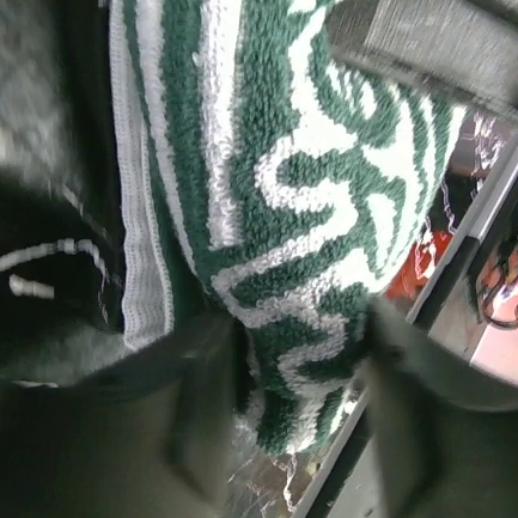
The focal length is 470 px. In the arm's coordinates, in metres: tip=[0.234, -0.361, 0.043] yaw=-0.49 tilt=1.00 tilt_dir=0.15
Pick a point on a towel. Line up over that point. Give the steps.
Towel: pixel (284, 169)
Spot straight below the gripper: (231, 272)
Offset right in the picture ~ -0.031 m (measured parallel to the ground, though from here the point appears right of the landing spot)
Offset up in the picture ~ 0.049 m
Picture right, in the arm's axes = (cos(yaw), sin(yaw)) = (cos(-0.49), sin(-0.49)) = (0.882, -0.471)
Picture up, in the arm's axes = (-sin(yaw), cos(yaw)) = (0.471, 0.882)
Move = offset right * picture right + offset up * picture up = -0.031 * (0.882, -0.471) + 0.049 * (0.471, 0.882) = (-0.004, 0.058) m
Target = tip + move = (0.234, -0.361) + (-0.004, 0.058) = (0.230, -0.303) m
Distance to move = sqrt((-0.004)**2 + 0.058**2) = 0.058 m
Lined up already (within 0.02 m)? 0.058 >= 0.02, so no
